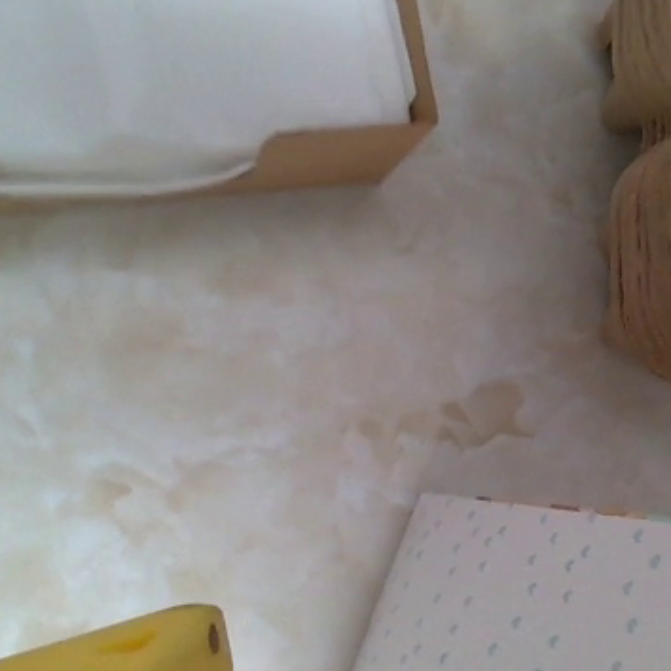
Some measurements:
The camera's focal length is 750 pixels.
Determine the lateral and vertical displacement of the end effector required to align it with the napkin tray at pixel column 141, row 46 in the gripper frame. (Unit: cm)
left by 9.8 cm, up by 6.2 cm

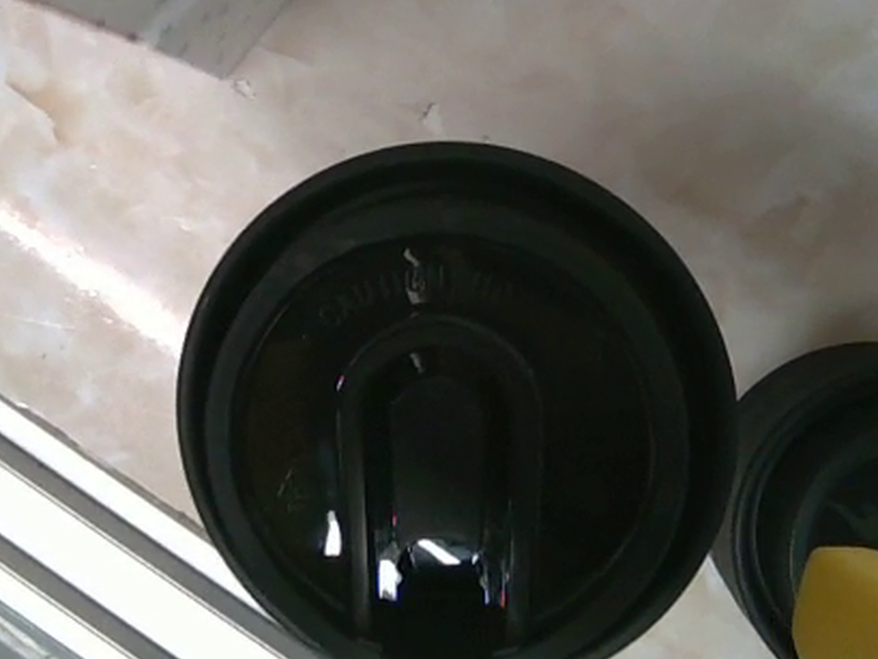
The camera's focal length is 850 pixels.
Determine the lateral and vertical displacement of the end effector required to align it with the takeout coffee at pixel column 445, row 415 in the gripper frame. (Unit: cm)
right by 0.9 cm, up by 0.3 cm

